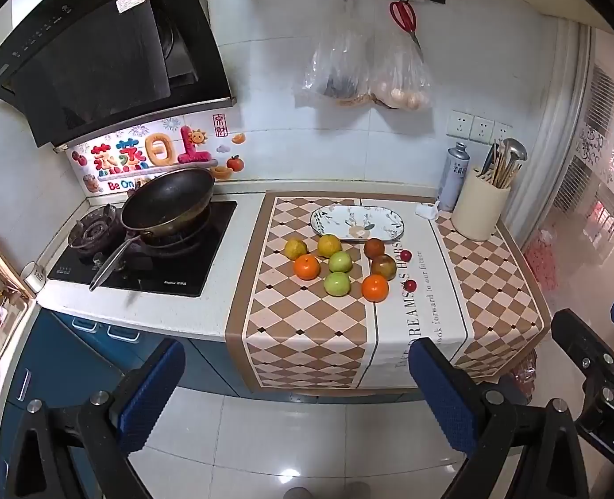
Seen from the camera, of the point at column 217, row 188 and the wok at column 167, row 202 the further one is the point at column 217, row 188.
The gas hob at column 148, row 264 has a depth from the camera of 71.2 centimetres.
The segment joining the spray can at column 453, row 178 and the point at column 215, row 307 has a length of 81.8 centimetres.
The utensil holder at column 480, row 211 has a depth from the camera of 69.5 centimetres.
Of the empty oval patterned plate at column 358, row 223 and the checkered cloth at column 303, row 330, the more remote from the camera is the empty oval patterned plate.
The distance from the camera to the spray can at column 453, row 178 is 78.7 centimetres.
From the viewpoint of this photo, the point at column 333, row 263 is 66.6 centimetres away.
